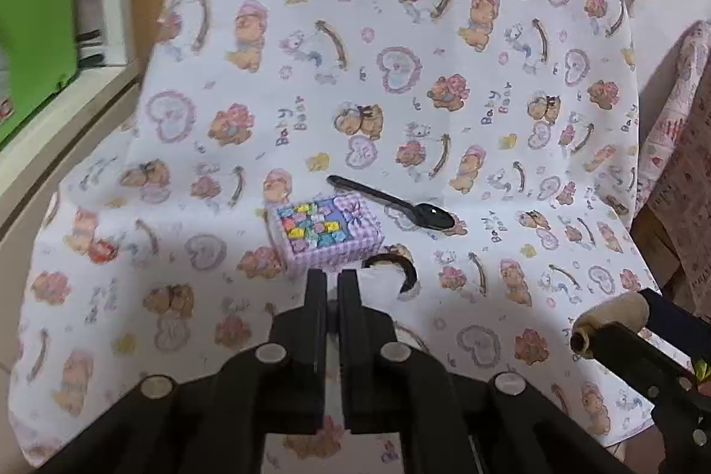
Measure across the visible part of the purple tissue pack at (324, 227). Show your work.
True size ≈ 5.2 cm
Opposite edges: (318, 198), (334, 266)
Size in the image = √((334 − 318)² + (266 − 198)²) = 70 px
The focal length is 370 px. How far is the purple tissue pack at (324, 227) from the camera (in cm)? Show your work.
Distance = focal length × true size / size in the image = 370 × 5.2 / 70 = 27.5 cm
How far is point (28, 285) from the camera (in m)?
0.204
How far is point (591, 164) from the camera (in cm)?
32.5
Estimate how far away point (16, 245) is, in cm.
27.4
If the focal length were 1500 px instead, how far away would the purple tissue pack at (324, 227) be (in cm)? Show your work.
Distance = focal length × true size / size in the image = 1500 × 5.2 / 70 = 111.4 cm
